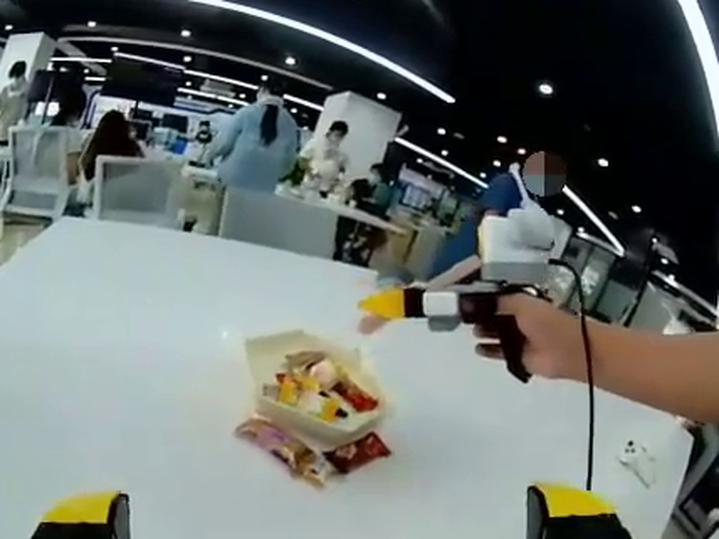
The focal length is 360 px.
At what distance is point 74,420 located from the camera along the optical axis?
9.41 inches

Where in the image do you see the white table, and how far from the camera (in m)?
[61, 350], 0.316 m

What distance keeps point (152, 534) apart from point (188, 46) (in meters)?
6.389

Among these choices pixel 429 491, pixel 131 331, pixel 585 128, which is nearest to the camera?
pixel 429 491

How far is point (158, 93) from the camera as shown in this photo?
2169 mm

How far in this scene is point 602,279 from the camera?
4.961 metres

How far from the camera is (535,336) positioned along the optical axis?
297 mm

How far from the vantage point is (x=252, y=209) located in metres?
1.135

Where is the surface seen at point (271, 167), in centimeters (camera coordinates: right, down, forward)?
(-54.4, -66.9, 217.3)

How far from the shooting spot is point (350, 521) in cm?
26.9

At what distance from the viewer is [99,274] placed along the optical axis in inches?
21.10

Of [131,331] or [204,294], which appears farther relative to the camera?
[204,294]

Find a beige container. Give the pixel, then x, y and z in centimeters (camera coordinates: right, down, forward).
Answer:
(264, 355), at (-13.1, 11.7, 46.9)

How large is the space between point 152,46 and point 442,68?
4697 mm

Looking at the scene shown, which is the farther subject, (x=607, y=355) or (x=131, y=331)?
(x=131, y=331)

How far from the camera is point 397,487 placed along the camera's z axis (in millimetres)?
332

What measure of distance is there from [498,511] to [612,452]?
1.630 ft

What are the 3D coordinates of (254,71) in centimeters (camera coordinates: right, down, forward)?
(-176.9, -371.1, 561.3)

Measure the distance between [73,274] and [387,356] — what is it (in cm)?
60.8
